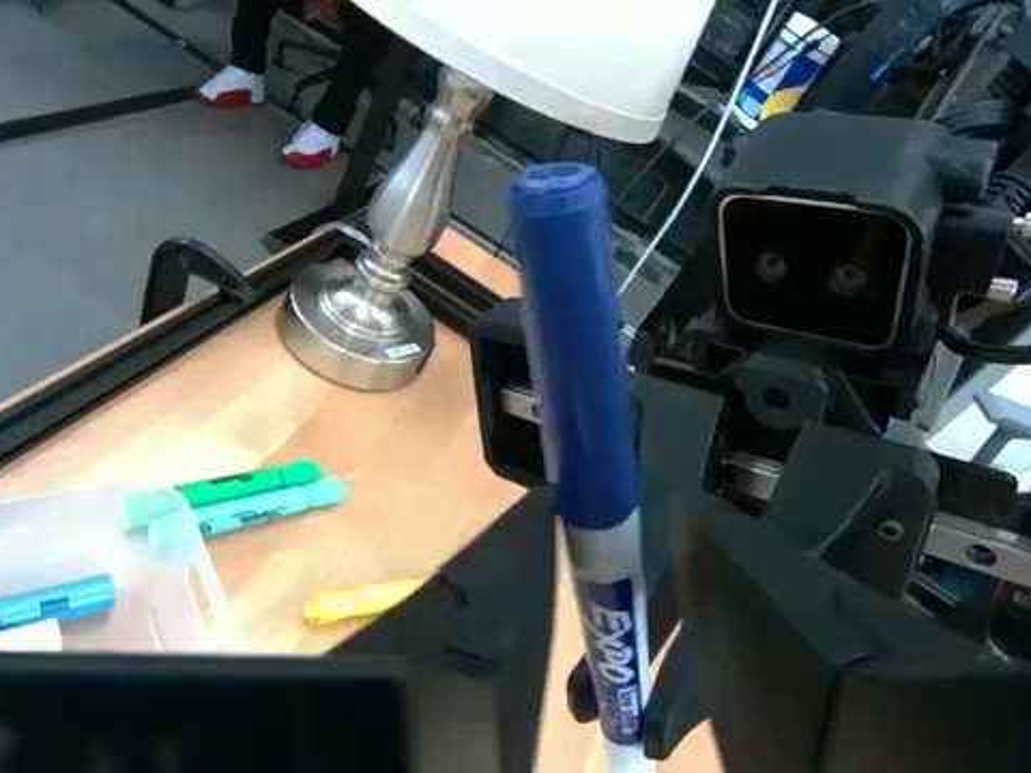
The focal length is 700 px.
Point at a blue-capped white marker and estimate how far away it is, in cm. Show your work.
Location: (565, 368)
Opposite edges: (546, 474), (633, 463)
Size in the image = sqrt((633 - 546)^2 + (474 - 463)^2) = 88 px
True size ≈ 1.2 cm
Depth = focal length * true size / size in the image = 700 * 1.2 / 88 = 9.5 cm
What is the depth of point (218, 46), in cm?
303.8
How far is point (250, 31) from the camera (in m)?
2.626
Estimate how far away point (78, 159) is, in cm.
205.2
